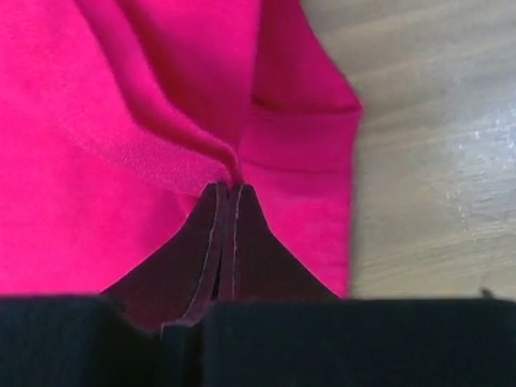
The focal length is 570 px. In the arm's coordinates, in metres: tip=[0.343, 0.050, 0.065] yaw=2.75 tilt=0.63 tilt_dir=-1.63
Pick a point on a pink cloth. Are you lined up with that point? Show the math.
Pink cloth: at (48, 35)
Going straight down, the gripper lands at: (269, 139)
Gap right in the picture: about -0.074 m
Gap up in the picture: about 0.036 m
Picture right, in the arm's axes = (cos(yaw), sin(yaw)) = (cos(2.75), sin(2.75)) = (-0.924, 0.382)
Picture up, in the arm's axes = (-sin(yaw), cos(yaw)) = (-0.382, -0.924)
Move = gap right * picture right + gap up * picture up = -0.074 * (-0.924, 0.382) + 0.036 * (-0.382, -0.924) = (0.055, -0.062) m
New position = tip + move = (0.343, 0.050) + (0.055, -0.062) = (0.398, -0.012) m
Distance to move = sqrt(0.055^2 + (-0.062)^2) = 0.083 m
Lined up (within 0.02 m)? 0.083 >= 0.02, so no
